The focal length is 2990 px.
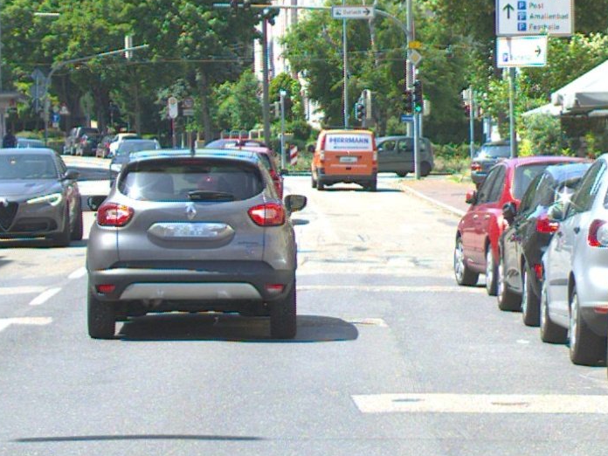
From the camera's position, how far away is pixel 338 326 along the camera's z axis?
26520mm

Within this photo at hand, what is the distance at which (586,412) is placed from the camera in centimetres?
1796

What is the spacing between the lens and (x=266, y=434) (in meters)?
16.3

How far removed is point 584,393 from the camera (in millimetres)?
19499

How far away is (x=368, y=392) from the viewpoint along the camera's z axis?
1930 cm

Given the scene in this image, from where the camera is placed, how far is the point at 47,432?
54.2 ft

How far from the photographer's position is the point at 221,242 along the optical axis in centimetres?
2395

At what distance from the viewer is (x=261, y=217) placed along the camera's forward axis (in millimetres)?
24032
